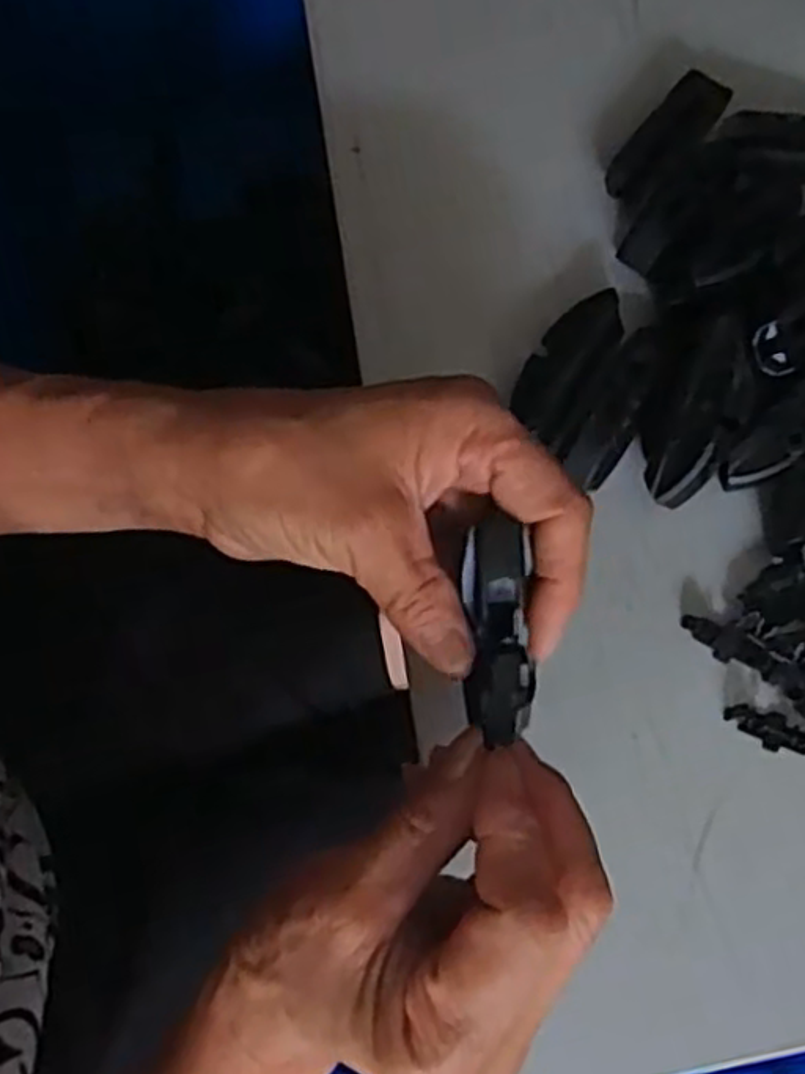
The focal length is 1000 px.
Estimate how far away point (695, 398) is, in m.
0.361
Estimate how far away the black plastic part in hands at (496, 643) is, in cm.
28.3
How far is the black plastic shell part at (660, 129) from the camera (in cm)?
41.3
